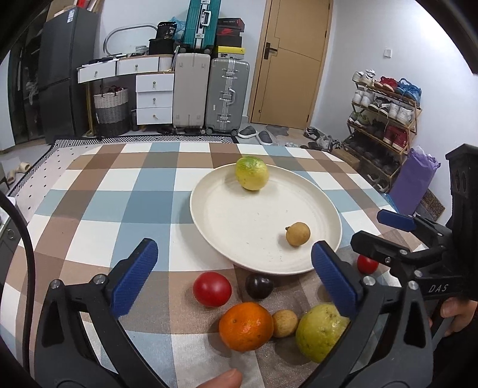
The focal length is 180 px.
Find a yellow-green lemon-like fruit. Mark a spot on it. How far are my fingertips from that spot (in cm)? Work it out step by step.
Where the fingertips would meet: pixel (233, 234), depth ~ 13.1 cm
Yellow-green lemon-like fruit: pixel (251, 173), depth ~ 24.8 cm
Ahead = object depth - fingertip depth = 24.8 - 13.1 = 11.7 cm
Right of the fingertips ~ 2.5 cm
Down from the fingertips ~ -5.3 cm
Distance = sqrt(ahead**2 + right**2 + down**2) = sqrt(11.7**2 + 2.5**2 + (-5.3)**2) = 13.1 cm
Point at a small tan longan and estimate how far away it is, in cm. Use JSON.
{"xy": [284, 323], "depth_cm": 11.0}
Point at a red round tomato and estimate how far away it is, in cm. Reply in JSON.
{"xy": [211, 289], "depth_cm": 12.7}
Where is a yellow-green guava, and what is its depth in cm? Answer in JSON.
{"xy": [320, 331], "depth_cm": 8.9}
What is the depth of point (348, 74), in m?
1.523
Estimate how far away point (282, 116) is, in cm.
221.5
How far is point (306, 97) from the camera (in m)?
2.091
